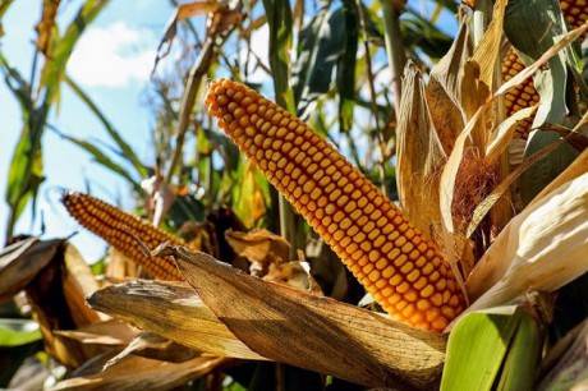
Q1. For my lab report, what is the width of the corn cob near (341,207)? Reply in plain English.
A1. From the image, the width of the corn cob near (341,207) is estimated at 1.6 inches.

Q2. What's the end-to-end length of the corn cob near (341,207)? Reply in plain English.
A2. The estimate for the length of the corn cob near (341,207) is 7.4 inches.

